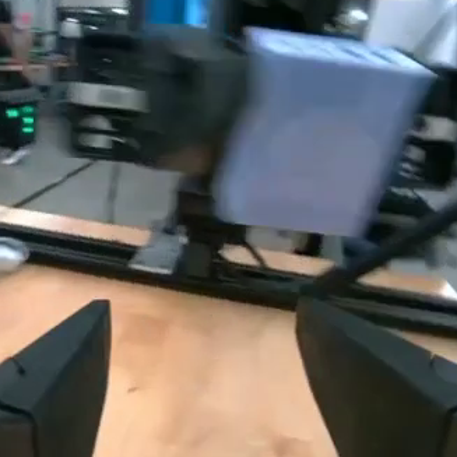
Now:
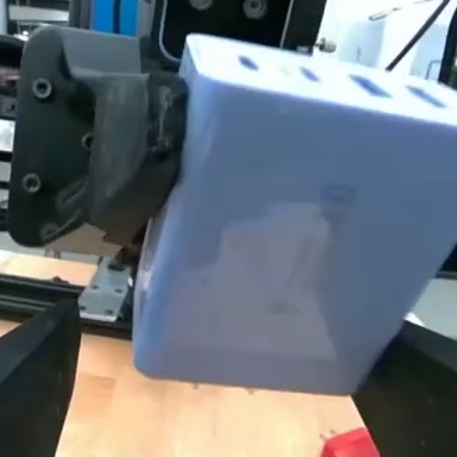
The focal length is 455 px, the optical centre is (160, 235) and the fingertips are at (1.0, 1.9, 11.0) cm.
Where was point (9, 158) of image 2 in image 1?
[132, 113]
